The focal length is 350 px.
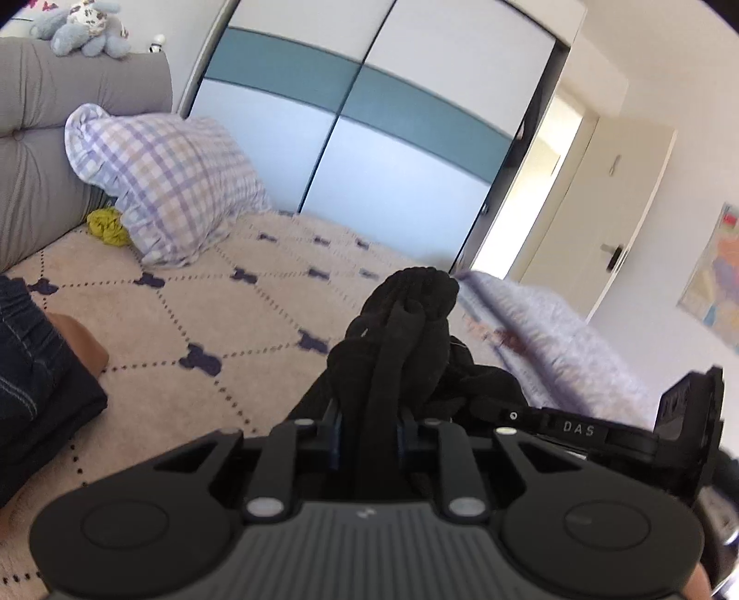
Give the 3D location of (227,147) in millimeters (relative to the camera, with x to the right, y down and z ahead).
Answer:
(-399, -512, 839)

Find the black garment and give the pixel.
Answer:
[402, 333]

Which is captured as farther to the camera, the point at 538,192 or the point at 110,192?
the point at 538,192

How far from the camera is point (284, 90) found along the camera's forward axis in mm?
1295

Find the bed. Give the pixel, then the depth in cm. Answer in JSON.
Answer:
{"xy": [185, 323], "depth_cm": 46.4}

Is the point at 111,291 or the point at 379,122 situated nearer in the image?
the point at 111,291

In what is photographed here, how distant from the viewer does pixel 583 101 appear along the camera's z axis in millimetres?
1804

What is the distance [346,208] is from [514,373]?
115.9 centimetres

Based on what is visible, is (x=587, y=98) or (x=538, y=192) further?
(x=538, y=192)

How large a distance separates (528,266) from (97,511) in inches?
109.23

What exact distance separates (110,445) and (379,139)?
1588mm

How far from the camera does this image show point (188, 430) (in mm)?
318

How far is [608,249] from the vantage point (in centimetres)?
173.7

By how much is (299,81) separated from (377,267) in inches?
40.87

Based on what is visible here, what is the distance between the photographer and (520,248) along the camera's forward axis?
2591 mm

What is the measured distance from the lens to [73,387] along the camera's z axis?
0.729 ft

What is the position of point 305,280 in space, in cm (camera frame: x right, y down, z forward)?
(-13.5, -9.8, 75.0)

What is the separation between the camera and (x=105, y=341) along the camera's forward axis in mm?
352

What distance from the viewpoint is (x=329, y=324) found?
639 mm
